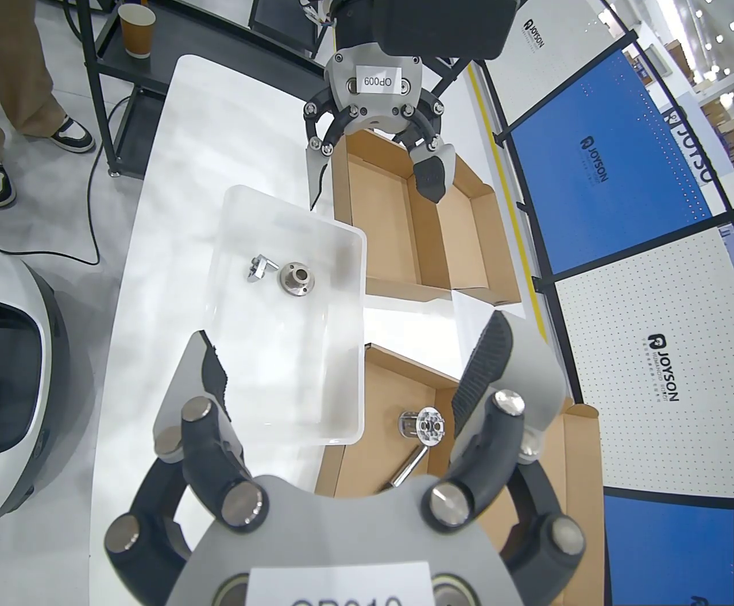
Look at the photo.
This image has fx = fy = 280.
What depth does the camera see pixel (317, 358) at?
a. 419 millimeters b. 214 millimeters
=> a. 419 millimeters
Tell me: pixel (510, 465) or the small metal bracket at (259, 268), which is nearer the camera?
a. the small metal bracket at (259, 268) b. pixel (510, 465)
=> b. pixel (510, 465)
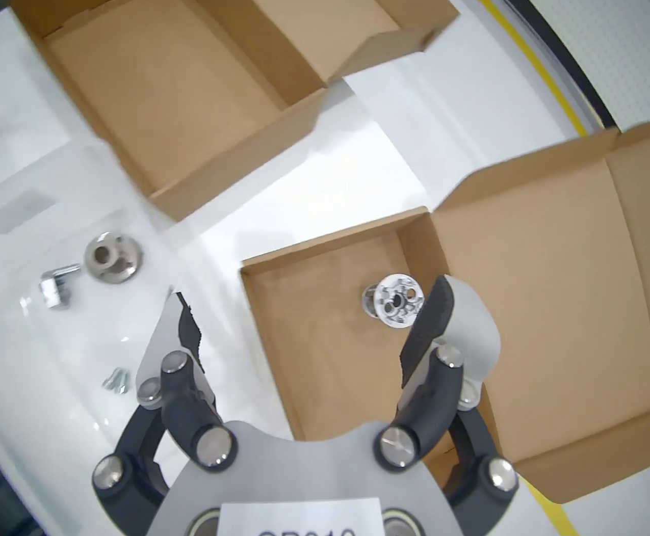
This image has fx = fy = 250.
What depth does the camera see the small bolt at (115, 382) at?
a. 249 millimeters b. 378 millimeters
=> a. 249 millimeters
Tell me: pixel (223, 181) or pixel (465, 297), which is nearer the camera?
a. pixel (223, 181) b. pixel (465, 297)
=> b. pixel (465, 297)
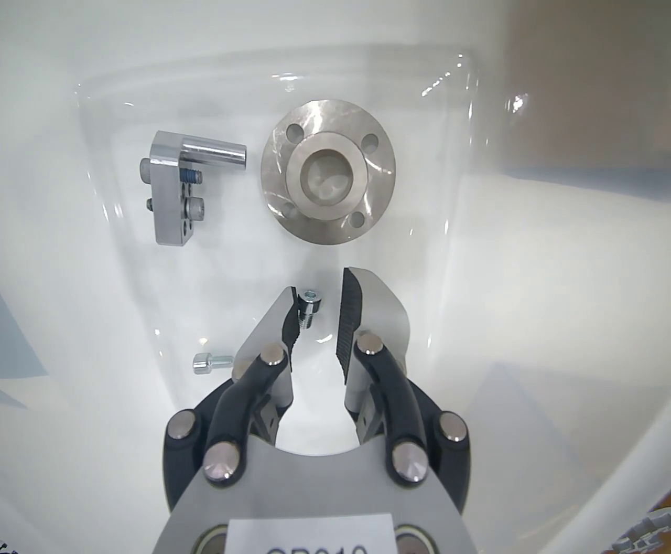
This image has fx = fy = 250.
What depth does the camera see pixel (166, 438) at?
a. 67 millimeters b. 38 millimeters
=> a. 67 millimeters
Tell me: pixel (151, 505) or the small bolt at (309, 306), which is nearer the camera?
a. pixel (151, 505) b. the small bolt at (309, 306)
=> b. the small bolt at (309, 306)
